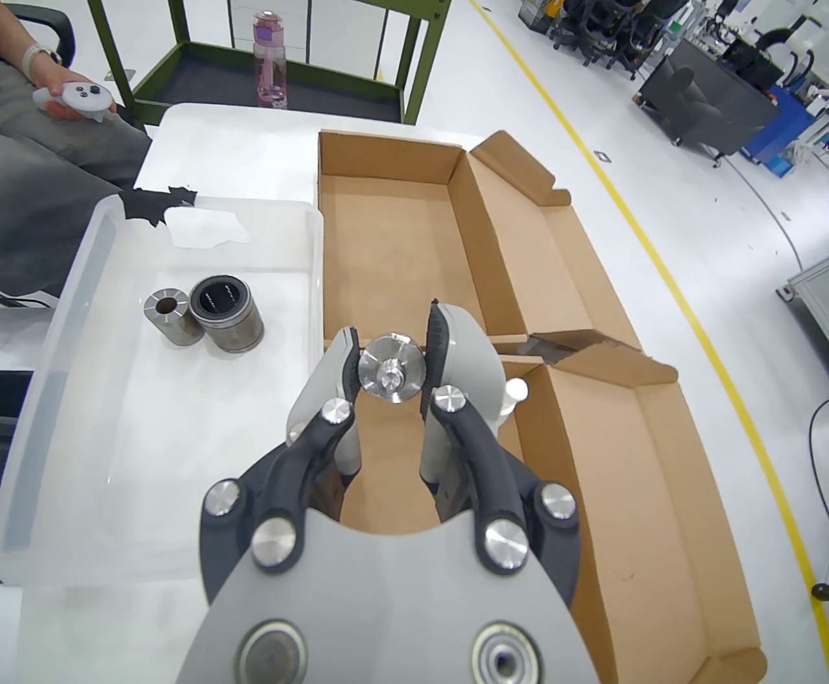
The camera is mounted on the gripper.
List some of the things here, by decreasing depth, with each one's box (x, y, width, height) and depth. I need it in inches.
- black office chair: [606, 0, 81, 81], 120.6 in
- black office chair: [551, 0, 83, 67], 119.2 in
- green metal cart: [88, 0, 363, 125], 32.9 in
- pink water bottle: [253, 11, 35, 98], 27.0 in
- cylindrical metal bearing: [190, 275, 74, 78], 12.3 in
- translucent plastic bin: [0, 197, 323, 389], 10.8 in
- open cardboard box: [319, 131, 447, 553], 10.6 in

